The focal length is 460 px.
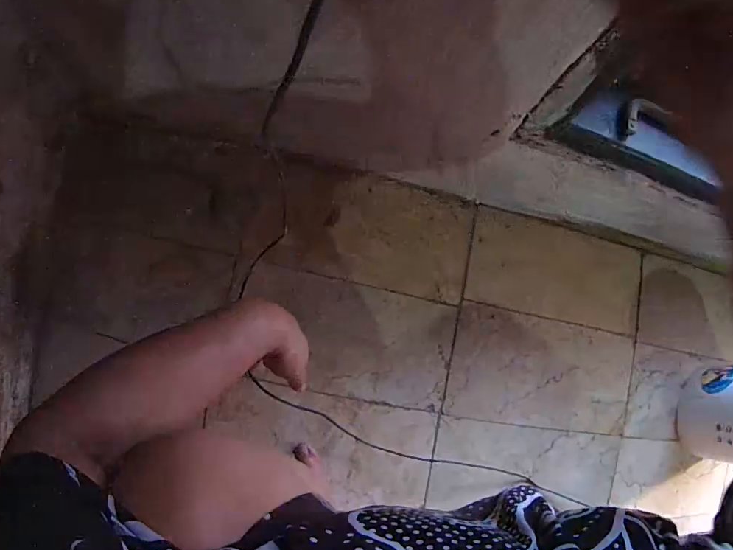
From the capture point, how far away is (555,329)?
61.2 centimetres

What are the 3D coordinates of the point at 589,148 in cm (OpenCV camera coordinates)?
(23.8, -14.1, 43.8)

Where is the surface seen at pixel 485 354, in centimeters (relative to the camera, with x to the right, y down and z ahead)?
(16.0, 10.9, 59.5)

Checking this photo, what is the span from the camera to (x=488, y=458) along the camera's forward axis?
565 mm

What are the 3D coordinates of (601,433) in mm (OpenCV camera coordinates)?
(345, 243, 587)

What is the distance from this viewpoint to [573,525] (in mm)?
234

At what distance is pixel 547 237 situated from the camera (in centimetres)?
63.5

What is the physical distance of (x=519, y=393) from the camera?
0.586 metres

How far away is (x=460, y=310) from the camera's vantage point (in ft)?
1.981

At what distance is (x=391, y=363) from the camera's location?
0.585 m

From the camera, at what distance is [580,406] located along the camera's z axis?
0.593 meters

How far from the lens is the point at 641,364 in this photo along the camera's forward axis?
0.615 m
